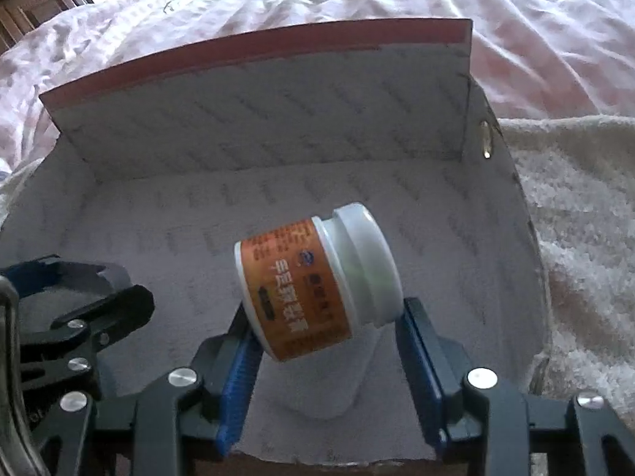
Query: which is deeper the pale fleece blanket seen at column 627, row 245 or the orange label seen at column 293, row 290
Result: The pale fleece blanket
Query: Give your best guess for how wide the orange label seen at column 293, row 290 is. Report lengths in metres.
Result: 0.023 m
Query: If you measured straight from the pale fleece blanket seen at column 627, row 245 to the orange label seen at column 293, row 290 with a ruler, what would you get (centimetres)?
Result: 17.4 cm
